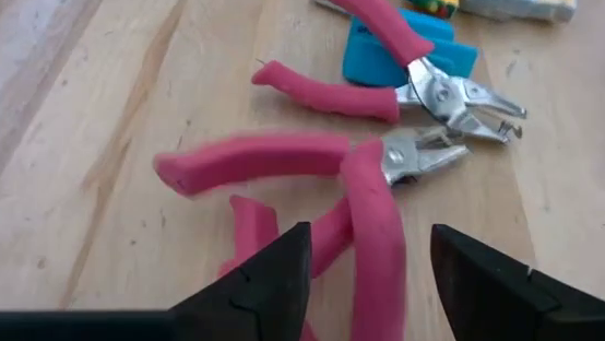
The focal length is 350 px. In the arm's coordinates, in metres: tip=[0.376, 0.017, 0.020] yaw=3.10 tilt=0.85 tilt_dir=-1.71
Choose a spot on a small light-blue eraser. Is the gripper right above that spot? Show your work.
Small light-blue eraser: pixel (371, 68)
Spot straight below the gripper: (370, 239)
Gap right in the image ≈ 0.007 m
Gap up in the image ≈ 0.082 m
Image right, in the arm's axes = (cos(yaw), sin(yaw)) = (cos(3.10), sin(3.10)) = (-0.999, 0.042)
Image up, in the arm's axes = (-sin(yaw), cos(yaw)) = (-0.042, -0.999)
Move = gap right × image right + gap up × image up = 0.007 × (-0.999, 0.042) + 0.082 × (-0.042, -0.999) = (-0.010, -0.082) m
Goal = tip + move = (0.376, 0.017) + (-0.010, -0.082) = (0.366, -0.065) m
Distance to move = √((-0.010)² + (-0.082)²) = 0.083 m
Lined up (within 0.02 m)? 0.083 ≥ 0.02, so no
